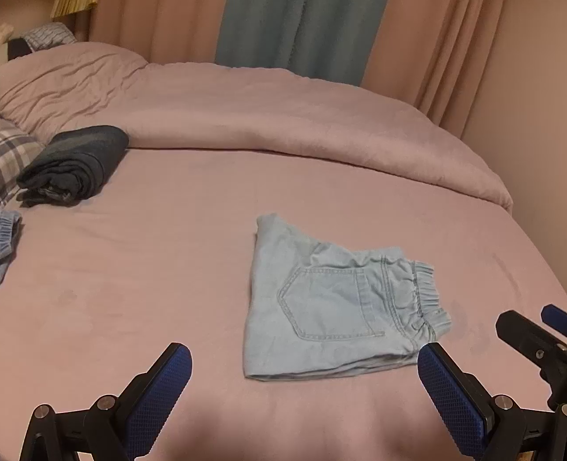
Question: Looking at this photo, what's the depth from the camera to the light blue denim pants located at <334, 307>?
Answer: 0.31m

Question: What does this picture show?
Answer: It shows a gripper reaching toward folded light blue denim clothing on a pink bed, with curtains in the background.

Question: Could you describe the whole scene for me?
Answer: A robot gripper with dark, padded fingers is held over a bed covered in a pink sheet, with a folded piece of light blue denim lying in the middle. A dark folded garment sits on the left near some checked fabric, and a thick pink blanket is bunched along the far side. Behind the bed hang peach and grey-blue curtains.

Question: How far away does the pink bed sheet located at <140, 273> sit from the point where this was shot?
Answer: 0.34m

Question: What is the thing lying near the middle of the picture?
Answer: It is a folded light blue denim garment with a pocket showing.

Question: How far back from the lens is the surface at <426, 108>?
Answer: 1.34m

